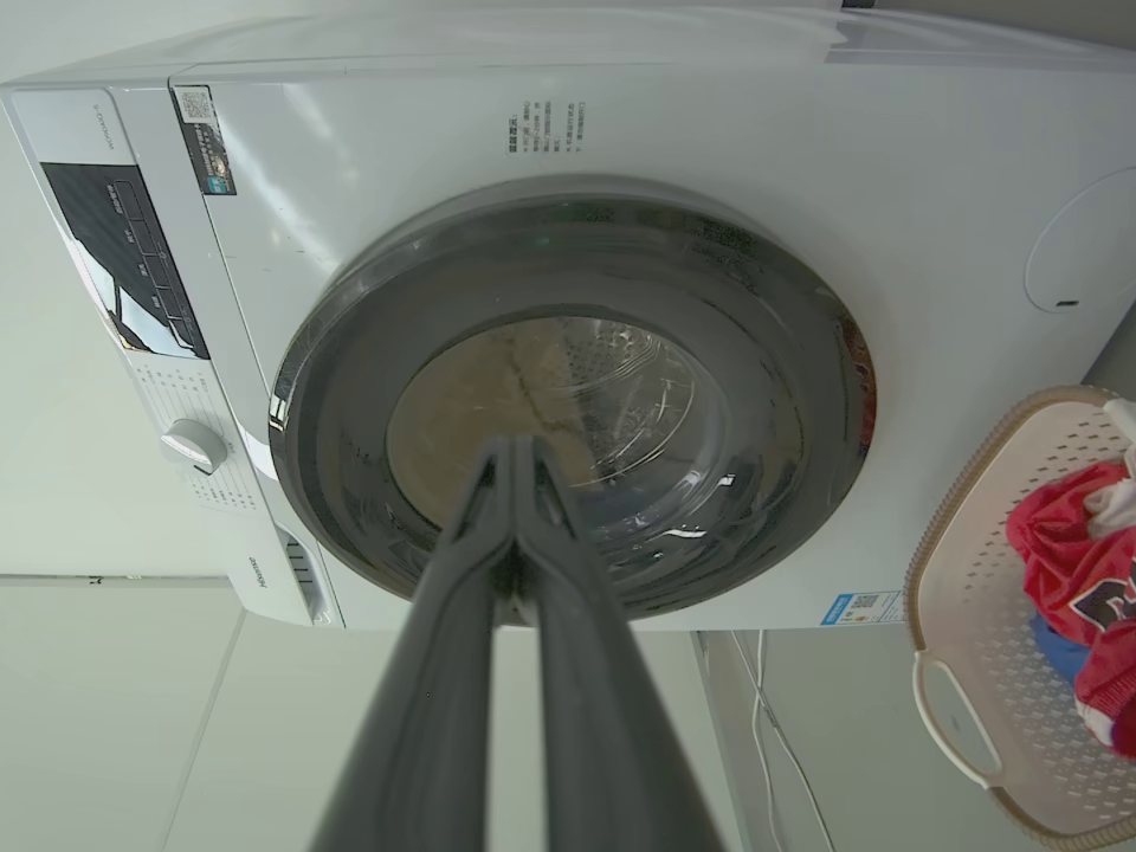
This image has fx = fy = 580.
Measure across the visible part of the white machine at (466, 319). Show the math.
Physical span: about 81.5 cm
Opposite edges: (104, 319), (1120, 319)
Apparent span = 1120 - 104 = 1016 px
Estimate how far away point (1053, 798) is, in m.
0.413
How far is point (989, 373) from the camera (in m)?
0.475
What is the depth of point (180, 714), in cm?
119.6
